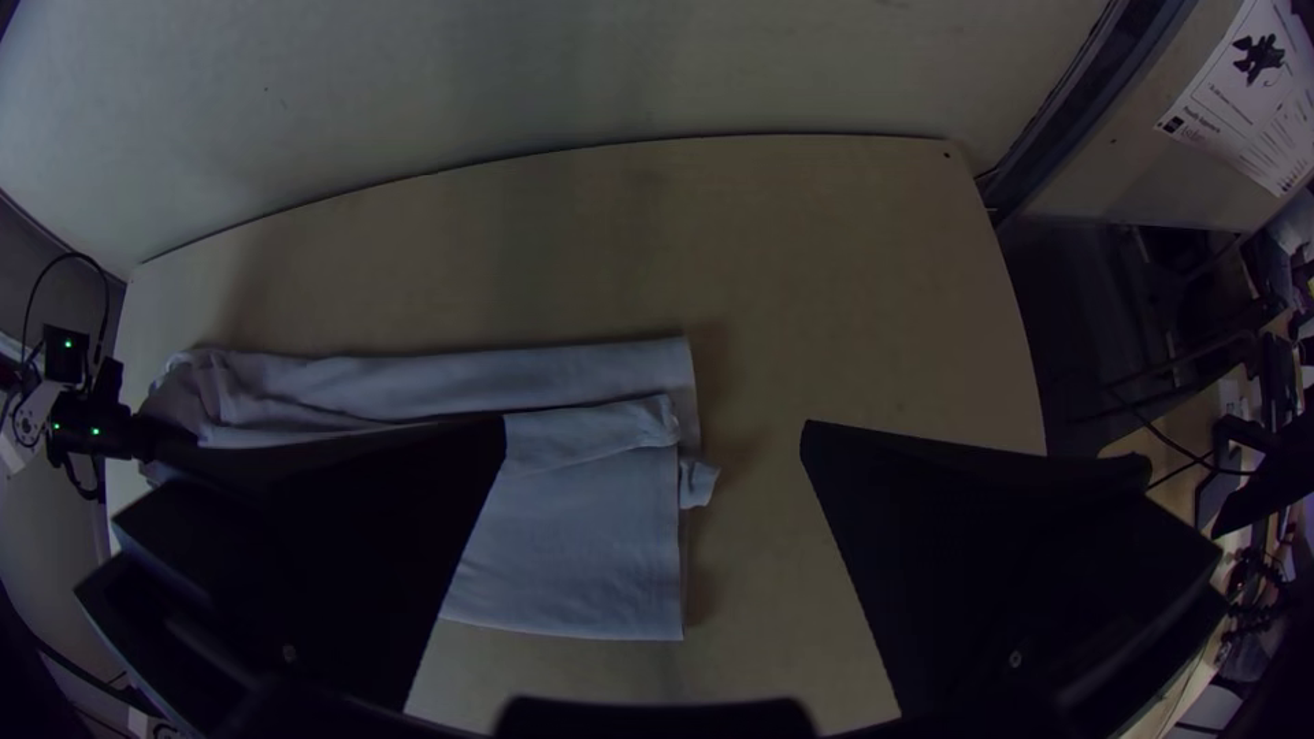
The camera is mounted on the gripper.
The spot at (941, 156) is 0.000m above the table.
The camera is 0.315m above the table.
